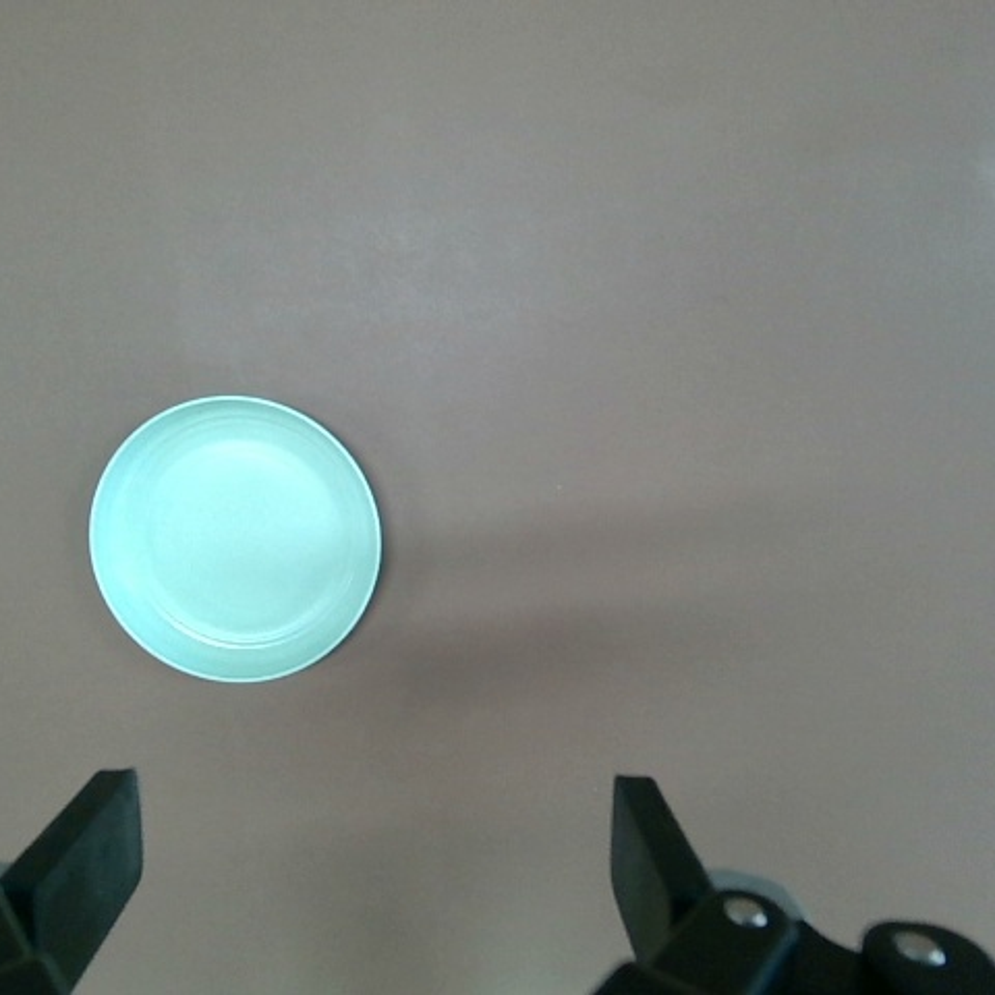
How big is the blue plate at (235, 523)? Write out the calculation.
Real size: about 19.8 cm
Edges: (90, 538), (380, 538)
Apparent size = 380 - 90 = 290 px
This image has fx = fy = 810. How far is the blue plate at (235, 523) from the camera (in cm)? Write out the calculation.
Depth = focal length * real size / apparent size = 810 * 19.8 / 290 = 55.3 cm
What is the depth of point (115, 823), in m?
0.138
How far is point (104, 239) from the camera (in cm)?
54.0
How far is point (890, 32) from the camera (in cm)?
51.4
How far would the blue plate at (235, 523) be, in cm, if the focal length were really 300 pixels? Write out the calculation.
Depth = focal length * real size / apparent size = 300 * 19.8 / 290 = 20.5 cm
